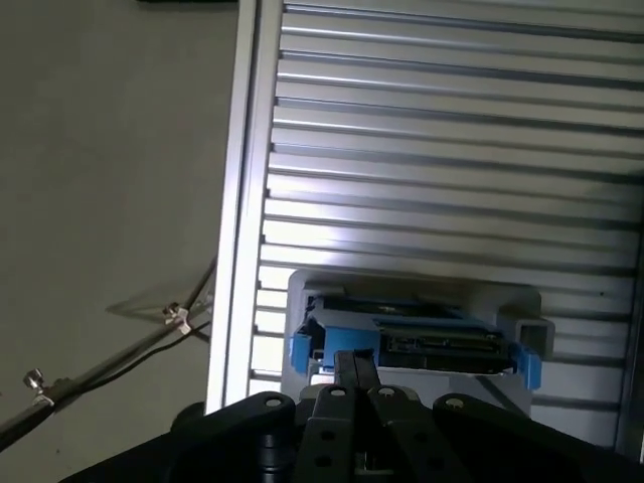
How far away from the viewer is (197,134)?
3.884 ft

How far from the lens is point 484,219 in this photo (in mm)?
346

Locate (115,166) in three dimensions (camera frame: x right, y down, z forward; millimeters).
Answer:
(-620, -242, 1190)

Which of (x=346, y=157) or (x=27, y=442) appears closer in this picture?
(x=346, y=157)

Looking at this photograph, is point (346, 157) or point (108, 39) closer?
point (346, 157)

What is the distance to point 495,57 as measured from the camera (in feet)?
1.125

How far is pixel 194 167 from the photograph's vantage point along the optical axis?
3.889ft

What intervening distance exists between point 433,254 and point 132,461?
299 mm

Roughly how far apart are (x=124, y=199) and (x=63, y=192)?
7.32 inches

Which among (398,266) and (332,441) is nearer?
(332,441)

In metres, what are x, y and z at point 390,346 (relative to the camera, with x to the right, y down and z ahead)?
(0.033, 0.048, 0.192)

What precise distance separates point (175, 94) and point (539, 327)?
46.69 inches

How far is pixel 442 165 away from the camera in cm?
34.6

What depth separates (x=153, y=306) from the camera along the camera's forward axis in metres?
1.195

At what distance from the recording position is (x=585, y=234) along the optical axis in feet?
1.131

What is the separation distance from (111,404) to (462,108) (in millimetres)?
1300

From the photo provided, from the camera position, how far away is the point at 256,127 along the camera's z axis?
0.352 meters

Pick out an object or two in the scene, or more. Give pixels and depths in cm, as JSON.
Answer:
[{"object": "disk", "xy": [423, 338], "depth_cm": 19.6}]
